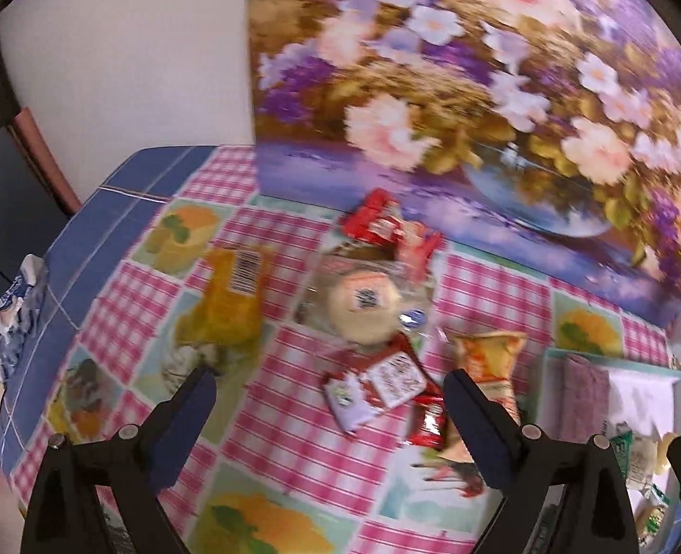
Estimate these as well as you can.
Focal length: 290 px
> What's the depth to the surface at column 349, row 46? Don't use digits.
Twenty centimetres.
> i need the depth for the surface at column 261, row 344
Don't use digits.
Twenty-three centimetres.
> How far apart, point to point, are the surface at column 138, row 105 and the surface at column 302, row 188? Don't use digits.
Forty-seven centimetres.
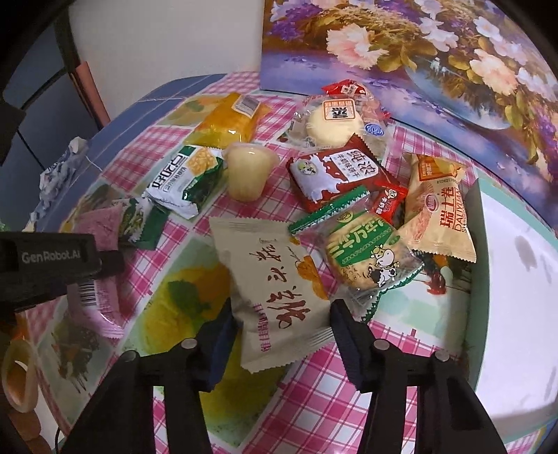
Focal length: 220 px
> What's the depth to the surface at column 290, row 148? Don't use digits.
Twenty centimetres.
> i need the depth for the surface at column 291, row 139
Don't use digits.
Twenty-one centimetres.
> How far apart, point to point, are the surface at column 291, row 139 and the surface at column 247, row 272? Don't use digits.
Seventeen centimetres.
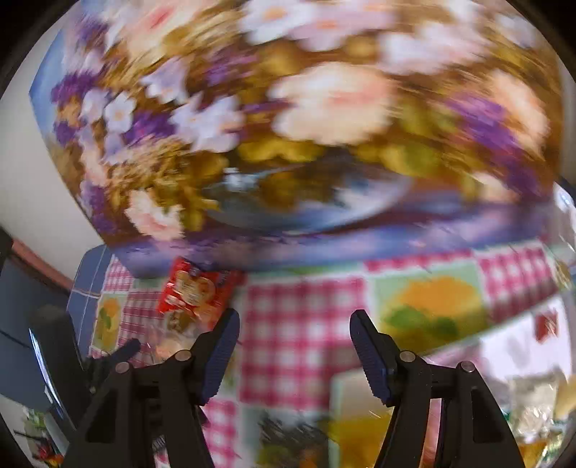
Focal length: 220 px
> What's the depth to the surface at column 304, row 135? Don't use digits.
Thirteen centimetres.
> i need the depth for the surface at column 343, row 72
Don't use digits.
Ten centimetres.
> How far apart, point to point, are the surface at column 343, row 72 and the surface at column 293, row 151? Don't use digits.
Six centimetres.
